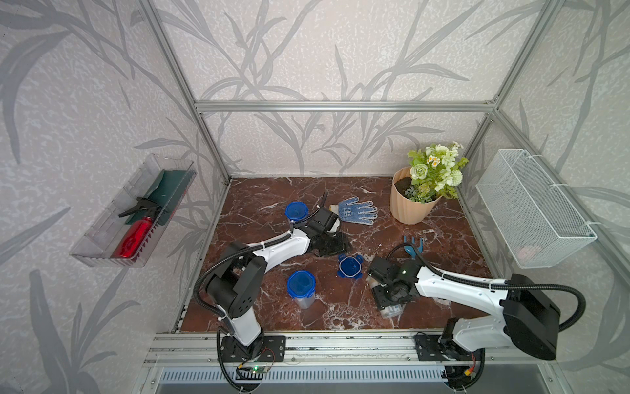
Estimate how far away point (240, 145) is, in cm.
112.4
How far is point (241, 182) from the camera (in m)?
1.21
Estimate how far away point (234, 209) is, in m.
1.10
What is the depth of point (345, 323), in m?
0.80
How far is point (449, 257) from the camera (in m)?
0.95
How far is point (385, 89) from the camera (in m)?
0.94
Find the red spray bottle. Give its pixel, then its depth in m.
(133, 238), 0.597 m
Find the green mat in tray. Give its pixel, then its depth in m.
(170, 186), 0.775 m
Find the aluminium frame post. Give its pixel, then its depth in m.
(186, 88), 0.887 m
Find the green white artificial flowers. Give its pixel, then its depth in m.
(435, 171), 0.873 m
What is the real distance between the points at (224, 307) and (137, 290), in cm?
45.0
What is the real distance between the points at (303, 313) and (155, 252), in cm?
48.3
